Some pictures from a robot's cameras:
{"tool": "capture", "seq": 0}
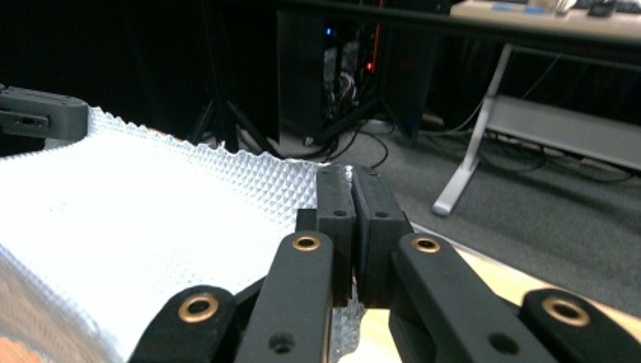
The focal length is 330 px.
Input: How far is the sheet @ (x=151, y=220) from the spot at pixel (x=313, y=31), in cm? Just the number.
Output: 130.7
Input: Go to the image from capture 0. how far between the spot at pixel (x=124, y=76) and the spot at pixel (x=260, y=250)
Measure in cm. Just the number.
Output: 129.6
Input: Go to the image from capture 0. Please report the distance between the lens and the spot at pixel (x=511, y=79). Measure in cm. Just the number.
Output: 147.2
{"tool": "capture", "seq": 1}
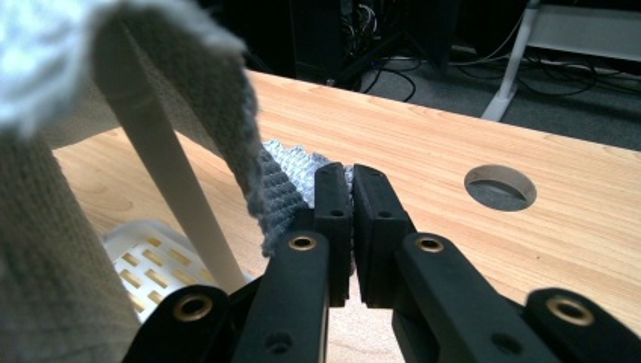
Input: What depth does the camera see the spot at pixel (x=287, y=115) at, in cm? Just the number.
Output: 34.9
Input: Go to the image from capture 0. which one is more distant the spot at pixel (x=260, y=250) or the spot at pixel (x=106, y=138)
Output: spot at pixel (x=106, y=138)
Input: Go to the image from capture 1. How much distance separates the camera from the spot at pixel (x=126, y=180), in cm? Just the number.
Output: 30.1
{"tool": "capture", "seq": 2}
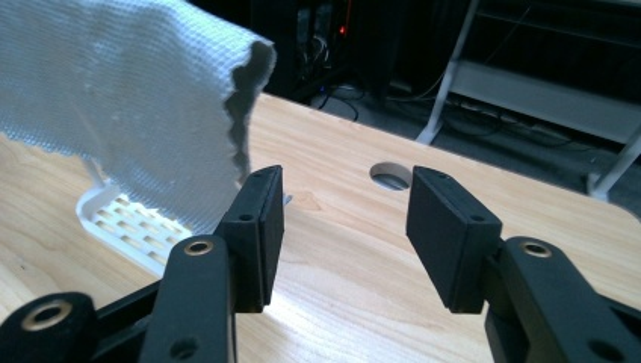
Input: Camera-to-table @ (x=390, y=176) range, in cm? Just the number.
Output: 37.0
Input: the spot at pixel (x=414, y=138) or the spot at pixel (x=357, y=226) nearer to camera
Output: spot at pixel (x=357, y=226)
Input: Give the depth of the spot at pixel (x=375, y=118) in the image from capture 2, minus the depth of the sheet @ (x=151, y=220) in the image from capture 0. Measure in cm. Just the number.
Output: 154.8
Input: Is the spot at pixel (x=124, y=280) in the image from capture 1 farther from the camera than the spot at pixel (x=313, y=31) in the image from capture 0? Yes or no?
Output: No.
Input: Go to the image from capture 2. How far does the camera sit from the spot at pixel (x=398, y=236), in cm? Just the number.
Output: 30.2
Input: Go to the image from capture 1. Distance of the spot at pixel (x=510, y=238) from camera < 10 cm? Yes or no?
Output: No.
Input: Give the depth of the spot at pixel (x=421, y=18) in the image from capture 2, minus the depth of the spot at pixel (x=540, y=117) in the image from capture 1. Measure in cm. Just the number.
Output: 42.3
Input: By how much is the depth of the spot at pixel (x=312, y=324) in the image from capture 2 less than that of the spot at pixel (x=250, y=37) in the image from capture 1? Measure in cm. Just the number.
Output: 117.3
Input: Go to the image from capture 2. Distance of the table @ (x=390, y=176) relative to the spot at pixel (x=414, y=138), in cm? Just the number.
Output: 130.9
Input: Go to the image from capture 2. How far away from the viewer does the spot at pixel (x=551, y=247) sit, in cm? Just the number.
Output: 6.7
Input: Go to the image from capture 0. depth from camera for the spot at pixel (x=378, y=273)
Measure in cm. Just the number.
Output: 8.1
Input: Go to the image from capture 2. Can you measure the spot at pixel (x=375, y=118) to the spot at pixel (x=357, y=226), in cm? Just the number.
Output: 149.5
